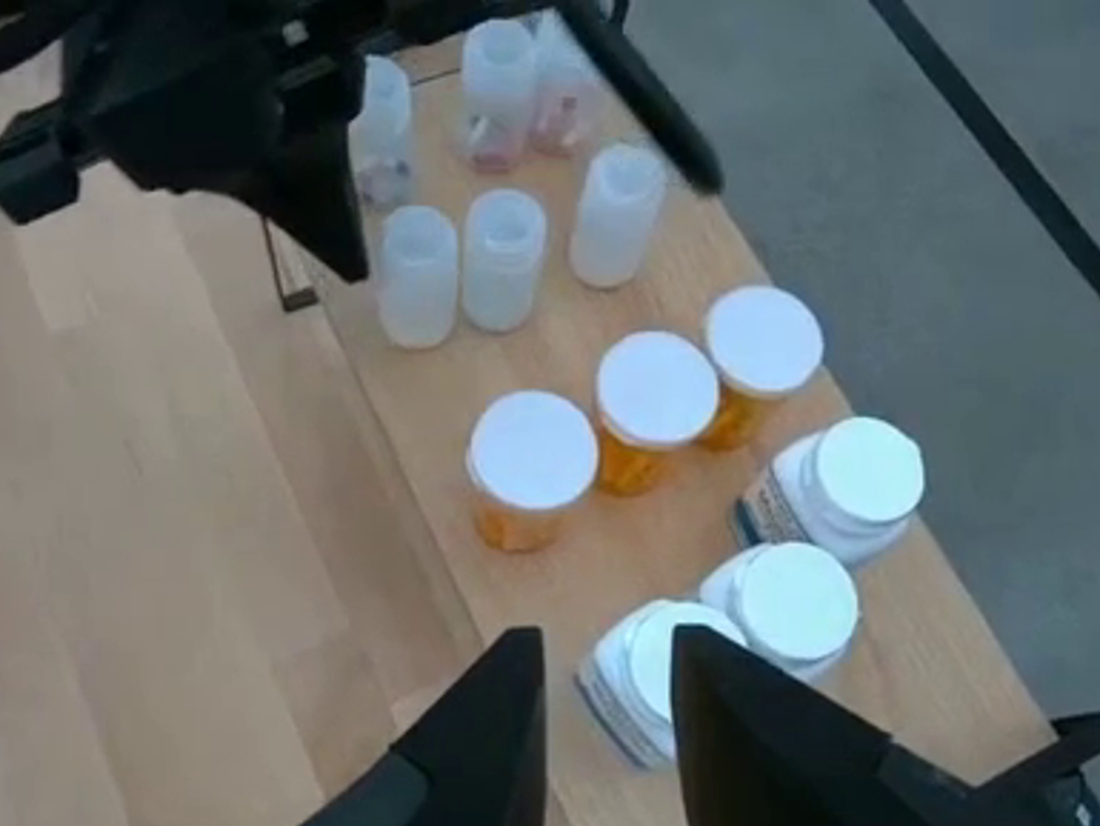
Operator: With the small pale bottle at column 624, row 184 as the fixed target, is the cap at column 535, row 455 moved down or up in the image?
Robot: up
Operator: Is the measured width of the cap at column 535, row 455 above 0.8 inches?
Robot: yes
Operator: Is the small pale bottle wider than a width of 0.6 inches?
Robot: yes
